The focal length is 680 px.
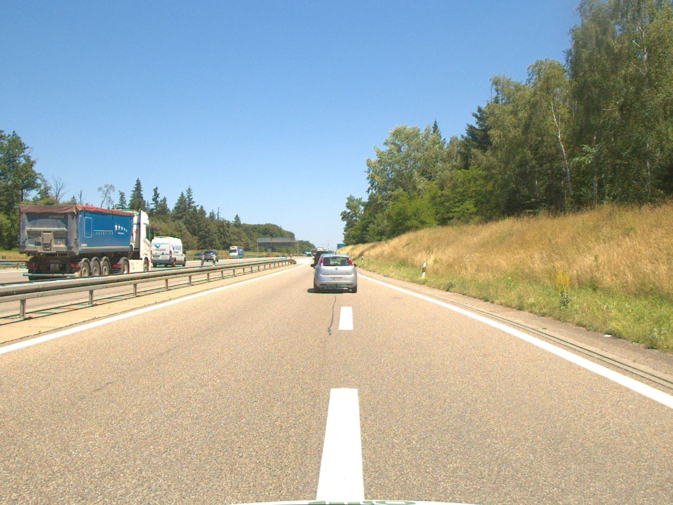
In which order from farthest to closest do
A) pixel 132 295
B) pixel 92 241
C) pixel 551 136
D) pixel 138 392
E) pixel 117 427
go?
pixel 551 136
pixel 92 241
pixel 132 295
pixel 138 392
pixel 117 427

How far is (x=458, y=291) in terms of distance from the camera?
26.2 meters

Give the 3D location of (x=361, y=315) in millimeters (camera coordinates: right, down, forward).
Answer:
(610, 1505, 16965)

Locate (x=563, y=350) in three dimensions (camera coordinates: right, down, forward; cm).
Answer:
(367, 151, 1107)

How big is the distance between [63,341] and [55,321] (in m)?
3.14

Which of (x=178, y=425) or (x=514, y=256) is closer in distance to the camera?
(x=178, y=425)

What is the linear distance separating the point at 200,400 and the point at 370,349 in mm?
4378

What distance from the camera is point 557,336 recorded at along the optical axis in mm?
13062

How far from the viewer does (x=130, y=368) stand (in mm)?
8997

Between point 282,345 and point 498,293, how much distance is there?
12.1 meters

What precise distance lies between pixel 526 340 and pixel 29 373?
834 cm

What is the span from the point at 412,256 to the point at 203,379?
1651 inches

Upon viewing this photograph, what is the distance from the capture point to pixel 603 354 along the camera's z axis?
10660mm

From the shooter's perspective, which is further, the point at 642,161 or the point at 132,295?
the point at 642,161

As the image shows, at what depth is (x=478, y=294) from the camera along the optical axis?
76.6 ft

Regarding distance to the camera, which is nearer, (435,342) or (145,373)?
(145,373)

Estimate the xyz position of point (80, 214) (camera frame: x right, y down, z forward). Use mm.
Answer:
(-11147, -1565, 29365)

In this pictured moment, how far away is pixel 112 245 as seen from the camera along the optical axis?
3359 centimetres

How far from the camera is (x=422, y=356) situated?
10.3 m

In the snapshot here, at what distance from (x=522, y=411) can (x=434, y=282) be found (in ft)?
79.7

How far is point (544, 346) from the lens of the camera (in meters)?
11.6

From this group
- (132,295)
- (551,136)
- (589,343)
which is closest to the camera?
(589,343)

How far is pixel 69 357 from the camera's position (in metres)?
9.91
